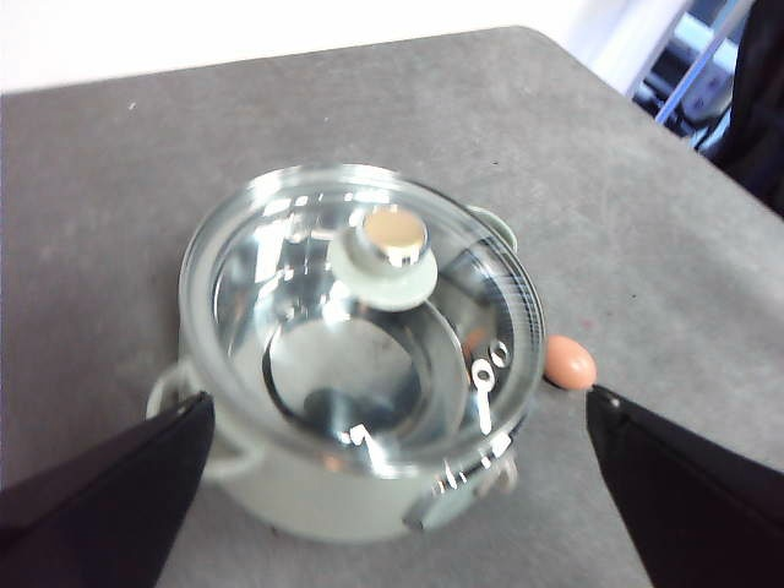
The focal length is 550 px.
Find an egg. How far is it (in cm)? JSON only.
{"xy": [570, 366], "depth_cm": 51.1}
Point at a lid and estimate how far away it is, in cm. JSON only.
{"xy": [363, 321], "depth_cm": 49.3}
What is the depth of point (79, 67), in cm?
62.4
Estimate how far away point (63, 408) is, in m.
0.407
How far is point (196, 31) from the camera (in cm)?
67.9
